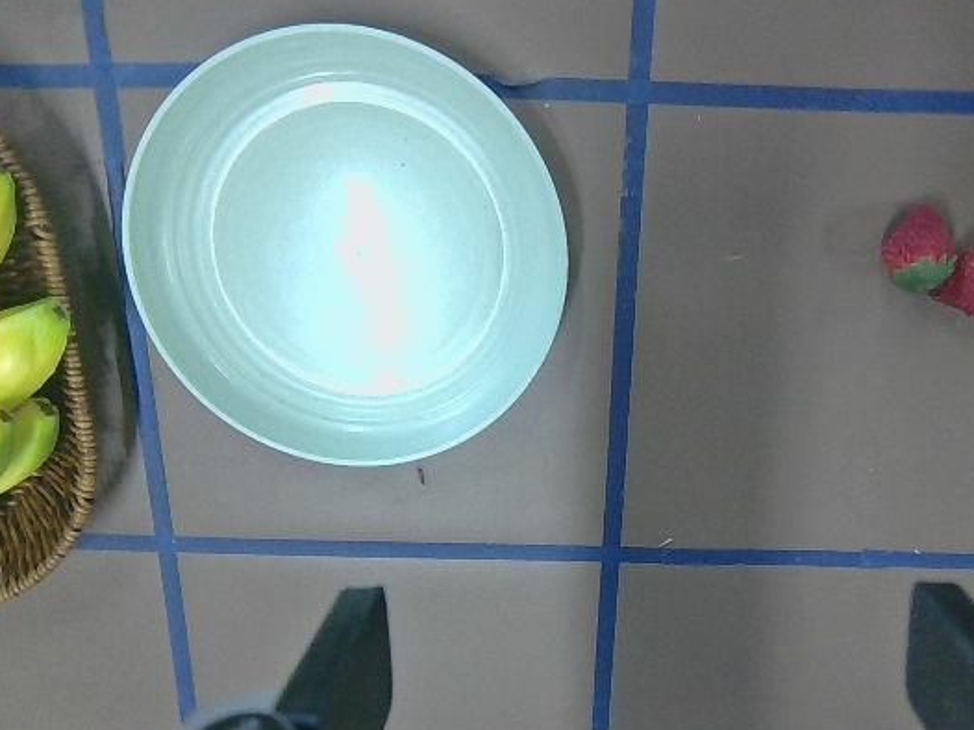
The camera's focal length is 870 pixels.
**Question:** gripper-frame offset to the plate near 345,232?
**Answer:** left by 12.8 cm; up by 6.1 cm; forward by 25.6 cm

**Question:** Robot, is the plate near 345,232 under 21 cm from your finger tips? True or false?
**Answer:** false

